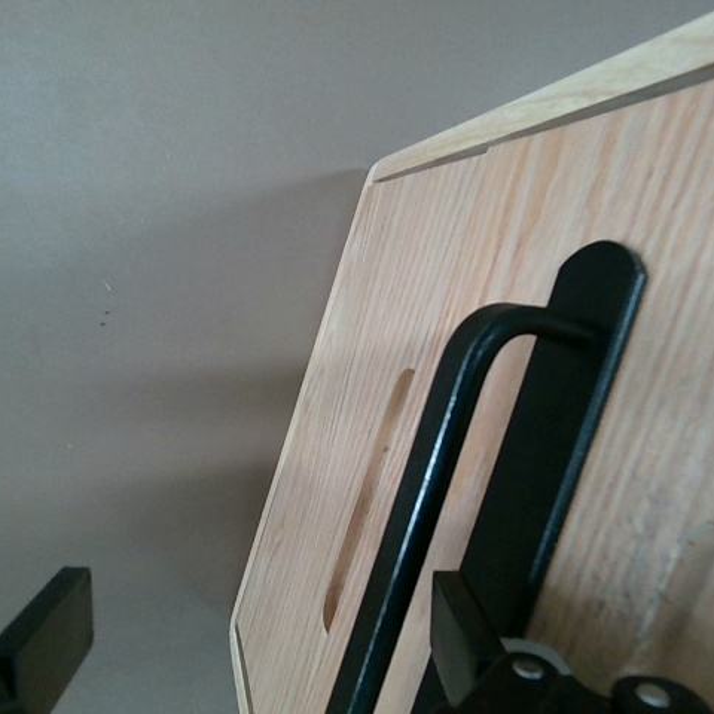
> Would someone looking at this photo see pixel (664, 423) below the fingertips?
no
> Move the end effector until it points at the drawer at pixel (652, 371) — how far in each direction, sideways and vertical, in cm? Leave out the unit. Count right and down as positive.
(8.9, -5.7)
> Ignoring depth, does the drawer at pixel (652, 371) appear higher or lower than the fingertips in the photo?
higher
